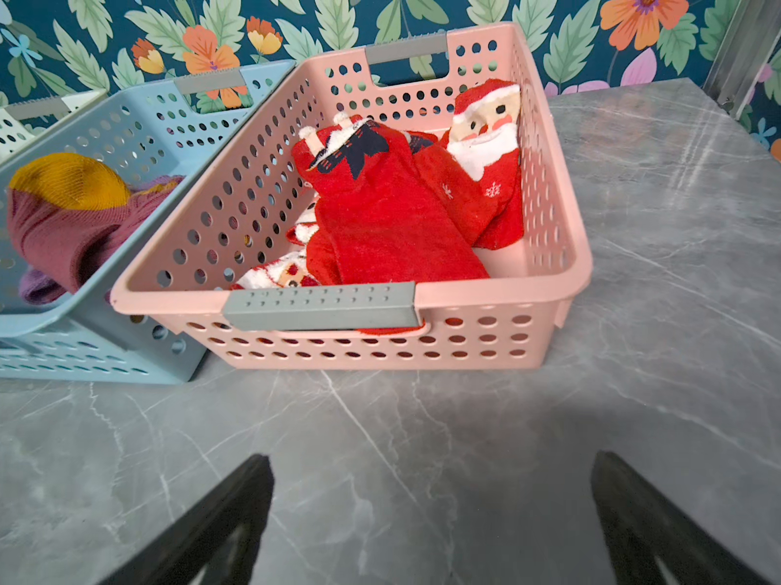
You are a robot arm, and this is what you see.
### Left or right of the claw is the blue basket at [64, 340]?
left

### In this picture, the pink basket at [490, 321] is left of the gripper or right?
right

### Ignoring left-right and up-down, how far ahead of the fingers along the approach axis is the blue basket at [64, 340]? Measure in m. No need to be exact. Digits only.
0.07

